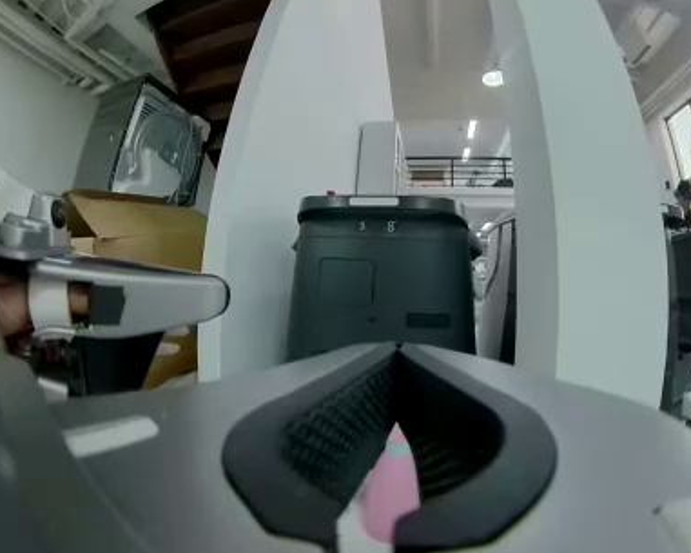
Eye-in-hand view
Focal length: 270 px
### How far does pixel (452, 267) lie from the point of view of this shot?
Looks like 0.699 m.

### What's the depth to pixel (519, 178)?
Somewhere near 0.483 m.

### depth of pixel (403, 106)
Around 5.682 m.

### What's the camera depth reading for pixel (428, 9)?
I'd estimate 3.354 m.

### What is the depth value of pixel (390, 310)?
The depth is 0.716 m.

